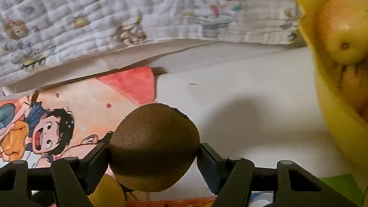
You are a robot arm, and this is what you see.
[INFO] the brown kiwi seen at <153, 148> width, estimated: 4.8 centimeters.
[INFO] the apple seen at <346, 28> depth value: 11.8 centimeters.
